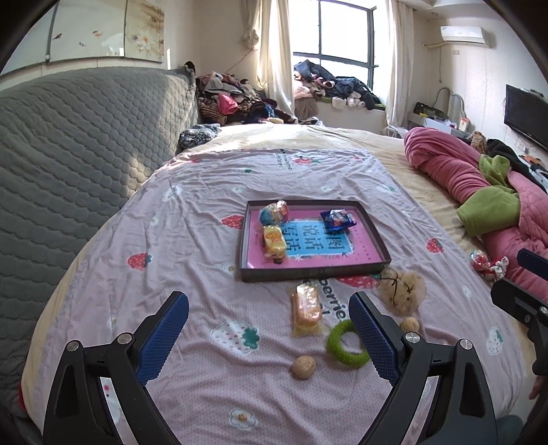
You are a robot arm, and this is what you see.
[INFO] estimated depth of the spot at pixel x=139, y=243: 45 centimeters.
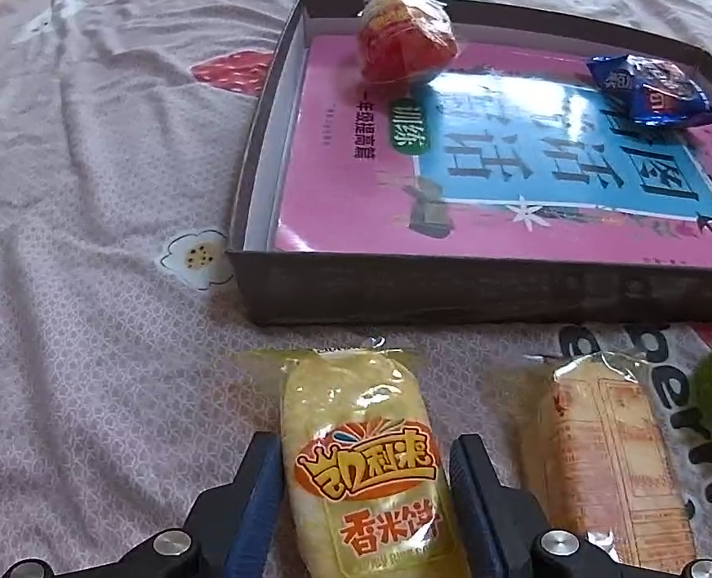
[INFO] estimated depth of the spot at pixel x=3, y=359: 15 centimeters.
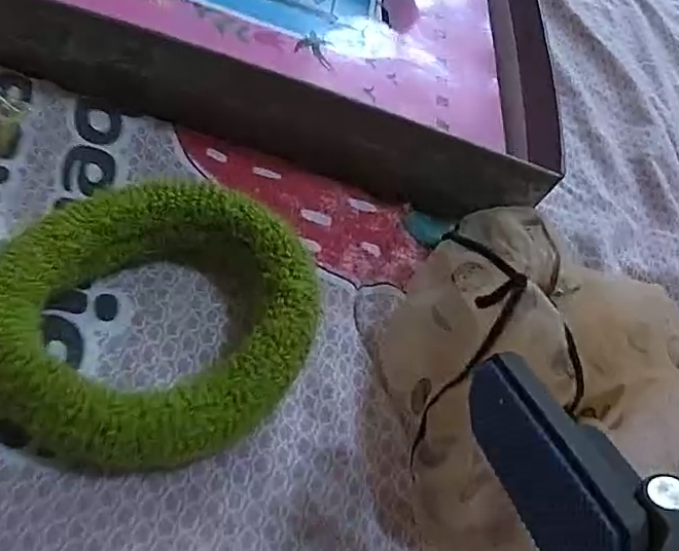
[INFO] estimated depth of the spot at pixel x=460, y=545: 14 centimeters.
